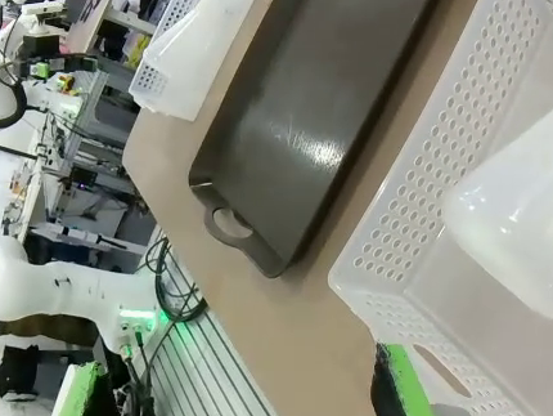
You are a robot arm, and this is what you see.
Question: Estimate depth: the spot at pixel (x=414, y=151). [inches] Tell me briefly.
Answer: From where the picture was taken, the spot at pixel (x=414, y=151) is about 12.5 in away.

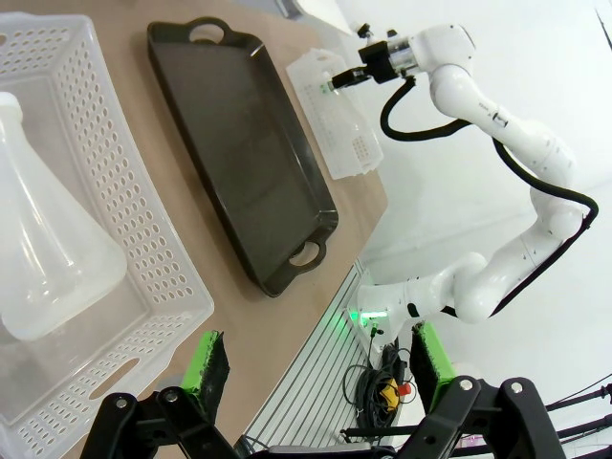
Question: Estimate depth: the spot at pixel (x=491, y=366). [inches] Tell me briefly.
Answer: From where the picture was taken, the spot at pixel (x=491, y=366) is about 69.3 in away.

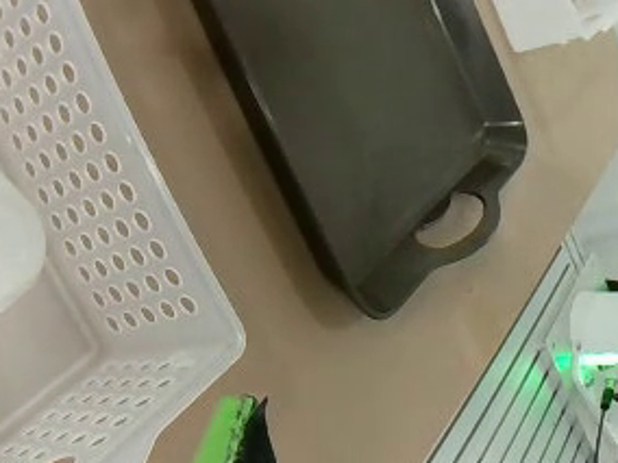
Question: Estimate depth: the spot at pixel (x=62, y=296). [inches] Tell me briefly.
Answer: From where the picture was taken, the spot at pixel (x=62, y=296) is about 12.7 in away.

